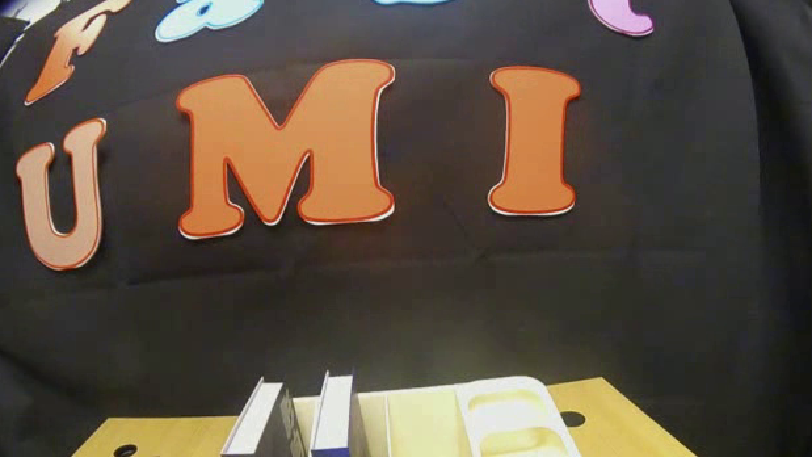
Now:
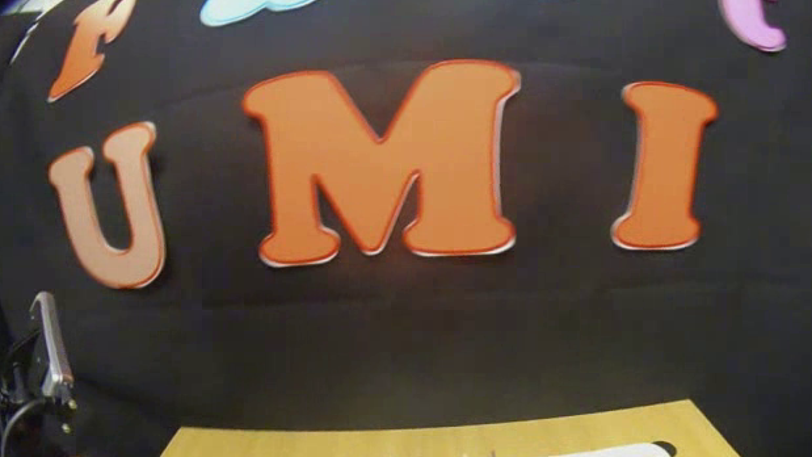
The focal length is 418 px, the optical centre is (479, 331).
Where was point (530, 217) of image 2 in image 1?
[411, 188]
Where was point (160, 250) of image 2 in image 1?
[98, 230]
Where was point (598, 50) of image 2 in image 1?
[469, 45]
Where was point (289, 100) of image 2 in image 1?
[211, 98]
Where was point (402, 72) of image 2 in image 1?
[303, 72]
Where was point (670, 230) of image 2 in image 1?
[545, 196]
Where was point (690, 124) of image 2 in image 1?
[555, 100]
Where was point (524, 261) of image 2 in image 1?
[407, 229]
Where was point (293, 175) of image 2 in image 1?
[209, 159]
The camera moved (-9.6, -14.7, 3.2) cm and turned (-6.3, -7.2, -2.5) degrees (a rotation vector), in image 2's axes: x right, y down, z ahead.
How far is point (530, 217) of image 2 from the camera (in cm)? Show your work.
In image 1: (411, 188)
Lens distortion: too large to triangulate
Depth by eye ≈ 57.1 cm
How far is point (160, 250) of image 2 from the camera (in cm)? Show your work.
In image 1: (98, 230)
Lens distortion: too large to triangulate
Depth by eye ≈ 52.7 cm
